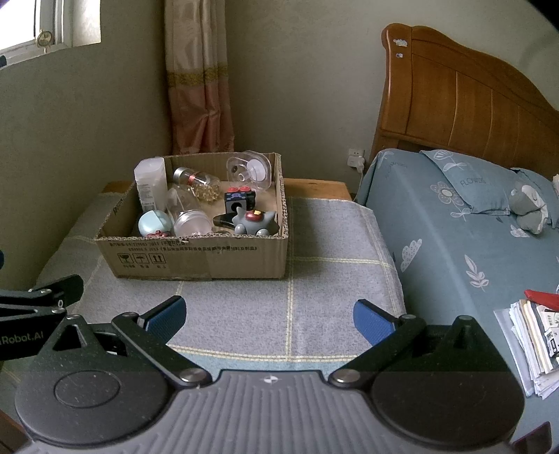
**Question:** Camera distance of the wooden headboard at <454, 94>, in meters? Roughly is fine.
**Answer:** 0.84 m

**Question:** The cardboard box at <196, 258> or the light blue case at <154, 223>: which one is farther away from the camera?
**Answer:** the light blue case

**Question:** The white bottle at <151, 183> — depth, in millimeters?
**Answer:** 370 mm

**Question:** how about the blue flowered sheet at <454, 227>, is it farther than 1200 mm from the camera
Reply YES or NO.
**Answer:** NO

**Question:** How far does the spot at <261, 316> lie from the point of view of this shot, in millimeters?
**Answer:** 306 mm

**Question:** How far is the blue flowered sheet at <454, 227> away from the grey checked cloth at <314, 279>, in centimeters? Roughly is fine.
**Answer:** 57 cm

